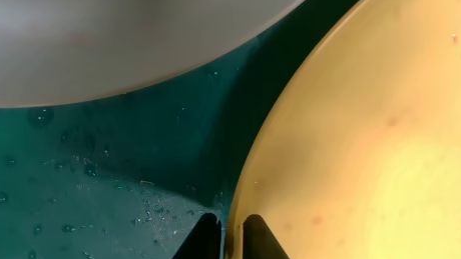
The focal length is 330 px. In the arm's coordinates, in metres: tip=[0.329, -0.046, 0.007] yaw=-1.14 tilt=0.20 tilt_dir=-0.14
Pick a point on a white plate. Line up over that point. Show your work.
White plate: pixel (62, 18)
Going straight down, the gripper lands at: (226, 221)
Error right in the image ~ -0.042 m
Error up in the image ~ 0.060 m
Image right, in the arm's axes = (cos(yaw), sin(yaw)) = (cos(-1.14), sin(-1.14)) = (0.418, -0.909)
Image up, in the arm's axes = (-sin(yaw), cos(yaw)) = (0.909, 0.418)
Move = error right * image right + error up * image up = -0.042 * (0.418, -0.909) + 0.060 * (0.909, 0.418) = (0.037, 0.063) m
New position = tip + move = (0.329, -0.046) + (0.037, 0.063) = (0.366, 0.017) m
Length of the move = sqrt(0.037**2 + 0.063**2) = 0.073 m
Lined up to begin with (within 0.02 m)? 0.073 >= 0.02, so no
